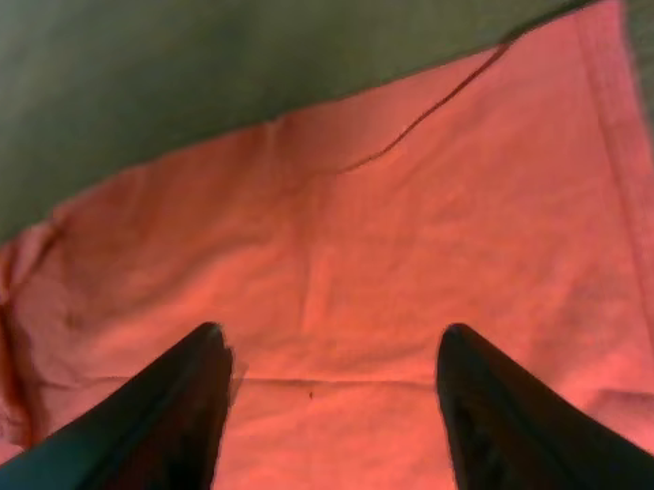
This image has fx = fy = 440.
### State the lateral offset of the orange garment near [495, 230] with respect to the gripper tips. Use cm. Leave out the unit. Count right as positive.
7.1

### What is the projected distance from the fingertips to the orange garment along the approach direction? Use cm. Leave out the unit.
10.9

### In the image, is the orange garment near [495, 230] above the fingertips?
yes

